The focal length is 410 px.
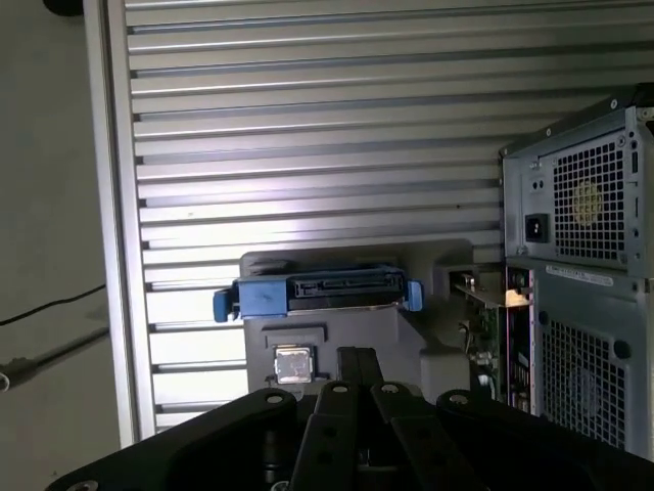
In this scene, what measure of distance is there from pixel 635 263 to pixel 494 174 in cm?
17.9

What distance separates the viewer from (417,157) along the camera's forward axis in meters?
0.38

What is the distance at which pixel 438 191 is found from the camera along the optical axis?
37.7 centimetres

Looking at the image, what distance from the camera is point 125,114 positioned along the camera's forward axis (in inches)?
14.61

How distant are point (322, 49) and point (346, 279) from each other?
24.5 centimetres

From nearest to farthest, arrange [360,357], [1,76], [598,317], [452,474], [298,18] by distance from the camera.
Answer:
[452,474] → [360,357] → [598,317] → [298,18] → [1,76]

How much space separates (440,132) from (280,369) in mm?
263

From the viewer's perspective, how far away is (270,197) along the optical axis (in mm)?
377

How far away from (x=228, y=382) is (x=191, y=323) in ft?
0.22

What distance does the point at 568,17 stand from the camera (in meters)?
0.37

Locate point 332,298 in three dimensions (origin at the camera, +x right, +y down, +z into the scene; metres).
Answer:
(0.003, 0.027, 0.226)

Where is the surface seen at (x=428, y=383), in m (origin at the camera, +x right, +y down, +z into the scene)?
(0.060, 0.079, 0.239)

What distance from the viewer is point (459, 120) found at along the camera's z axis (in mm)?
373

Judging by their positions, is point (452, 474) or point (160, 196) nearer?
point (452, 474)

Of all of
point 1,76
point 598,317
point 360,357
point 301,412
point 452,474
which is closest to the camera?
point 452,474

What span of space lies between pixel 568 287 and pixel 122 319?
0.38m

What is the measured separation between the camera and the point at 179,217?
14.89 inches

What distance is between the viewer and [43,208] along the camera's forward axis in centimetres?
117.6

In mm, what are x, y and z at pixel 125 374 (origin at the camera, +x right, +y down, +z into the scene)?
(-193, 119, 382)

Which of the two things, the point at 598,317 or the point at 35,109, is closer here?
the point at 598,317

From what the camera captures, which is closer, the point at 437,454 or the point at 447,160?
the point at 437,454

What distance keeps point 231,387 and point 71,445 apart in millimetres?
1173

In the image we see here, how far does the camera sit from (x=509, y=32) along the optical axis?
0.37 meters
